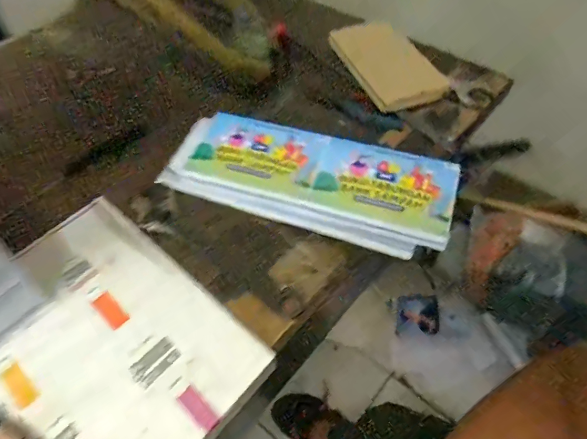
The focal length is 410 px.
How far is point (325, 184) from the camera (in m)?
0.48
